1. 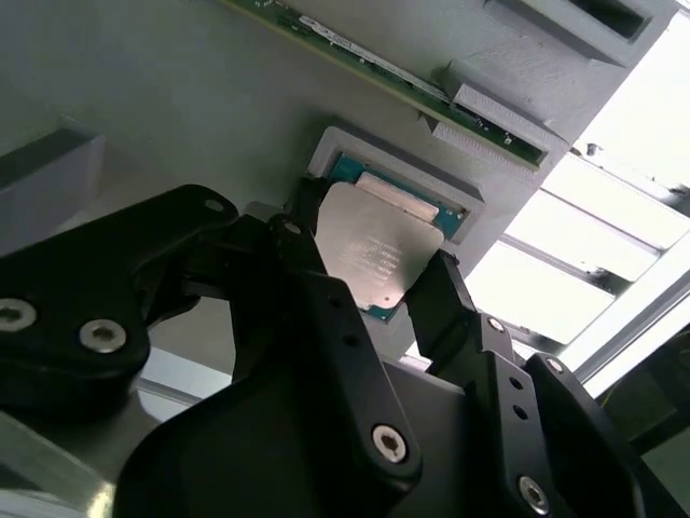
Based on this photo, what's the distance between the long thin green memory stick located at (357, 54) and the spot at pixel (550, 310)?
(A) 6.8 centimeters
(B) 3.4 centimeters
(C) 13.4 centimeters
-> (C) 13.4 centimeters
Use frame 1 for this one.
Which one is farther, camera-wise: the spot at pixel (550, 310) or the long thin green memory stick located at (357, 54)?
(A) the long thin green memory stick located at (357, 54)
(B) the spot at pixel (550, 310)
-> (B) the spot at pixel (550, 310)
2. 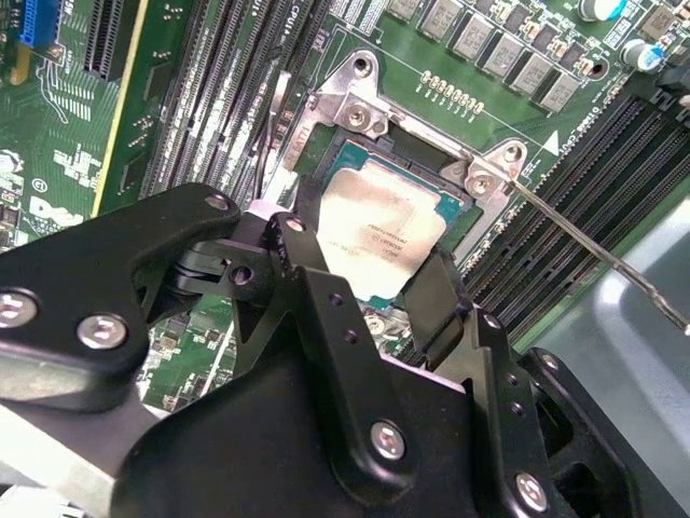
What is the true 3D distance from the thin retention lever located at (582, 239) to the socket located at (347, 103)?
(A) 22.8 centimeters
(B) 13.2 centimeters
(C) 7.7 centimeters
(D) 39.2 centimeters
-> (C) 7.7 centimeters
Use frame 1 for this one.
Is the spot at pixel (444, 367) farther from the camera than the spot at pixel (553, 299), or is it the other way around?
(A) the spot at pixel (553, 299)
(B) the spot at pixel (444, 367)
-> (A) the spot at pixel (553, 299)
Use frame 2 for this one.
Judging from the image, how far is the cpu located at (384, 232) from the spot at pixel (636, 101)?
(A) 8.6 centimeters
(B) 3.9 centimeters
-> (A) 8.6 centimeters
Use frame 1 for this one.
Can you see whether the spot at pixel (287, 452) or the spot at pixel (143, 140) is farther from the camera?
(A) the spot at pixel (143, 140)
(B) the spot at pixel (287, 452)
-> (A) the spot at pixel (143, 140)
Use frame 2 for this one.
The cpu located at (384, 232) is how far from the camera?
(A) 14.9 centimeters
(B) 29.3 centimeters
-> (A) 14.9 centimeters
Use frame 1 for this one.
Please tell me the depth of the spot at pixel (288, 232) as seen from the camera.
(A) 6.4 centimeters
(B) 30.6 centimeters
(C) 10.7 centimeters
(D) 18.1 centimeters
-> (C) 10.7 centimeters
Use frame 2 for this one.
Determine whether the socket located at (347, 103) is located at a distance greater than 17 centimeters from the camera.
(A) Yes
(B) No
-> (B) No
